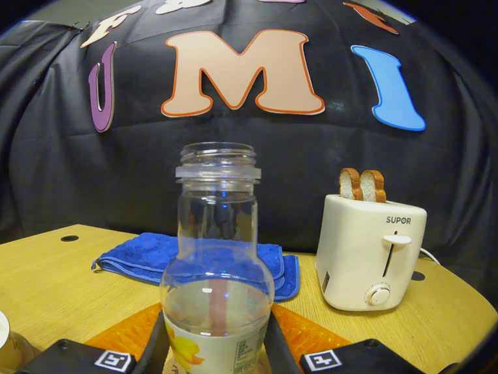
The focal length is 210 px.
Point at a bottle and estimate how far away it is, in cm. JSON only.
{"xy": [217, 282], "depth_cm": 9.2}
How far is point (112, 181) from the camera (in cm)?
54.9
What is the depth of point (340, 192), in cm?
33.5
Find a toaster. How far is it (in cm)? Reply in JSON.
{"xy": [372, 231], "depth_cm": 19.1}
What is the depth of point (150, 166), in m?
0.50
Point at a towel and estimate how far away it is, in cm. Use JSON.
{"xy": [139, 259], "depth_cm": 36.3}
